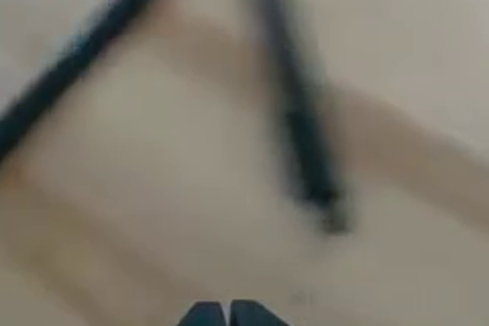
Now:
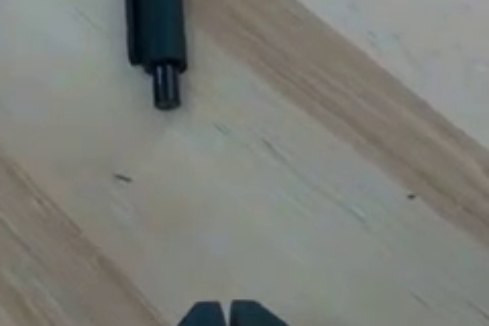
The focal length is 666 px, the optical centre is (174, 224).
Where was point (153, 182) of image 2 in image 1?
[333, 300]
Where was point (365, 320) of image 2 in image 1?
out of view
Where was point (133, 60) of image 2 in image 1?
[298, 196]
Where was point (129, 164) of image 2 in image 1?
[306, 286]
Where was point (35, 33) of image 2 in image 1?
[198, 183]
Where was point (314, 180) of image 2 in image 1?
[485, 283]
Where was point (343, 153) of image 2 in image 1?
out of view
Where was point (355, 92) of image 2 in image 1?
out of view
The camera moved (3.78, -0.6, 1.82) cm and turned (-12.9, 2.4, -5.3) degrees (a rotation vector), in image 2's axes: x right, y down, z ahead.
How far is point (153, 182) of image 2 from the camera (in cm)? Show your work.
In image 1: (333, 300)
Lens distortion: small
Corrected for the turn = (333, 300) rotated by (12.9, -2.4, 5.3) degrees = (303, 163)
Shift in x = 303 - 153 = 150 px
Pixels from centre = 303 - 174 = 129 px
Depth = (focal length * move right - pixels from centre * move ahead) / shift = (666 * 3.78 - 129 * 1.82) / 150 = (2517.48 - 234.78) / 150 = 2282.7 / 150 = 15.2 cm
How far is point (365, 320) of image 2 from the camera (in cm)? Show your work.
In image 1: out of view, so can't triangulate
Depth: about 13.4 cm
